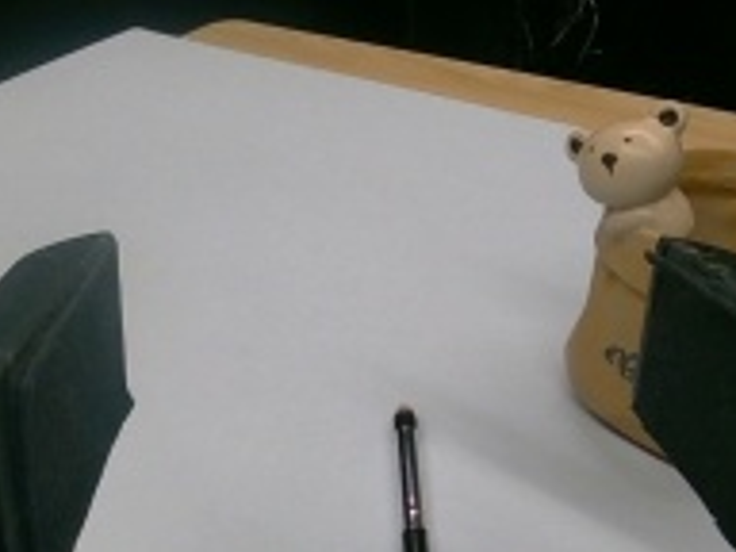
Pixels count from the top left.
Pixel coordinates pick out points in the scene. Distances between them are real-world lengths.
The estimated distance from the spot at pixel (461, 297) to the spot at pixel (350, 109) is 7.9 in.
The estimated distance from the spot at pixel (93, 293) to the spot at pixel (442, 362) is 9.4 in.
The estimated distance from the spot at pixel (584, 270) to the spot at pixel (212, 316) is 6.2 in.
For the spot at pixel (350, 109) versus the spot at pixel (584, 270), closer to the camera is the spot at pixel (584, 270).
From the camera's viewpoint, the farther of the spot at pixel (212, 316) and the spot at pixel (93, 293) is the spot at pixel (212, 316).
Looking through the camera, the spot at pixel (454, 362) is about 12.3 in away.
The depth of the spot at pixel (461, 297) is 13.7 in.
